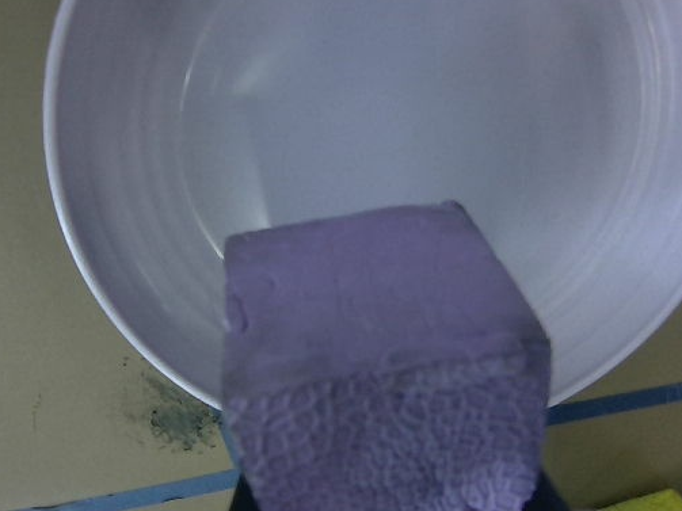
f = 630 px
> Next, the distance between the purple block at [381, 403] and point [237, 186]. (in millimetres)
Close to 111 millimetres.
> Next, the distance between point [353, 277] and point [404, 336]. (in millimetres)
Close to 19 millimetres.
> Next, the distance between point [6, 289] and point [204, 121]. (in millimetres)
Close to 93 millimetres.
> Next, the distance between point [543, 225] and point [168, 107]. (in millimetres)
Close to 127 millimetres.
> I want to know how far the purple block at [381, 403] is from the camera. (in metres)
That's 0.10 metres.
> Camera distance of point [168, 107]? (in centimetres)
Maybe 18 centimetres.
